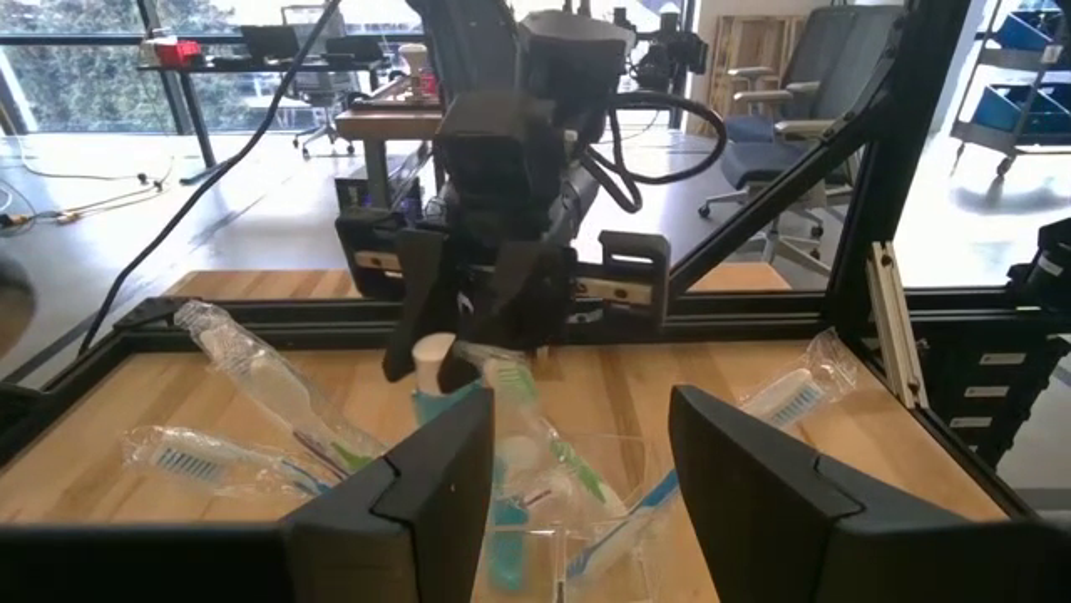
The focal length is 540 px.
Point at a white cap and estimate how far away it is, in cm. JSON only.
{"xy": [432, 345], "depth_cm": 23.7}
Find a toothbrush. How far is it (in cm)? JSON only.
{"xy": [599, 555], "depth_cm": 30.2}
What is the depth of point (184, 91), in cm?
382.9
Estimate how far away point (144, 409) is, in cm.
46.2
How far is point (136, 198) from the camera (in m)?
3.502
